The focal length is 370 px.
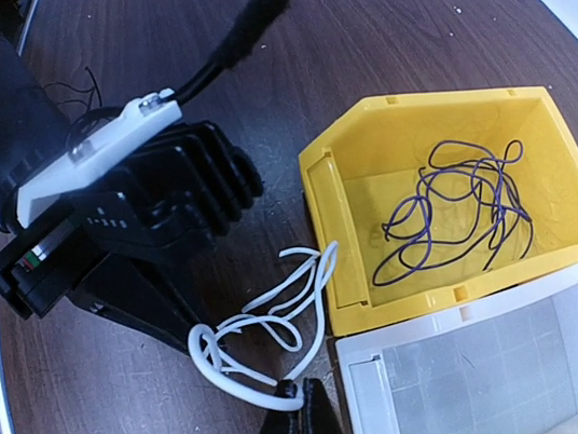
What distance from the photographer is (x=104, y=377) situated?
0.213 meters

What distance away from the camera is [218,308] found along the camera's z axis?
232 mm

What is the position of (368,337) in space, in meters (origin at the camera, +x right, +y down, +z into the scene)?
(0.040, 0.062, 0.178)

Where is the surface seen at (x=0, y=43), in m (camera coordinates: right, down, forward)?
(-0.130, -0.075, 0.115)

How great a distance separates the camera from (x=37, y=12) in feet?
1.259

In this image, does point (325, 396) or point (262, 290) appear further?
point (262, 290)

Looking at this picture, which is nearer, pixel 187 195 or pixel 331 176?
pixel 187 195

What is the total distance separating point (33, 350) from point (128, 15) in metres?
0.363

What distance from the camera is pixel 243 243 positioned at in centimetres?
24.9

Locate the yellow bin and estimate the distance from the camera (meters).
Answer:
(315, 198), 0.224 meters

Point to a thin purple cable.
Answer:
(460, 203)

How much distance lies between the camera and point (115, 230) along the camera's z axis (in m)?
0.084

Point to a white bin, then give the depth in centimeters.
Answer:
[460, 376], 20.7 centimeters

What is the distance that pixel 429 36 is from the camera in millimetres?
328

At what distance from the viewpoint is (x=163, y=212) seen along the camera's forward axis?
0.250 feet

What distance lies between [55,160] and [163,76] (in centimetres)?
21.5

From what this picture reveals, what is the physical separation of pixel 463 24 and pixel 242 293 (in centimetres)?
36.1

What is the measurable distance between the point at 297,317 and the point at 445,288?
0.104m

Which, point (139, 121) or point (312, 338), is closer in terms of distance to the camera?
point (139, 121)

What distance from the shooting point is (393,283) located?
0.764 ft
